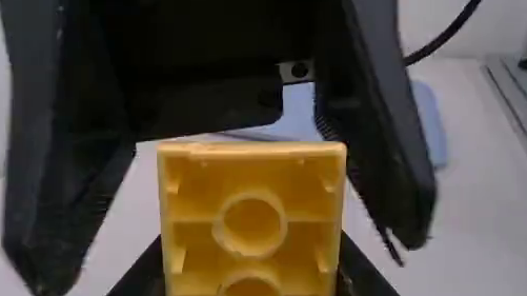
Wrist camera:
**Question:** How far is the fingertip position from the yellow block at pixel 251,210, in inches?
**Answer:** 1.1

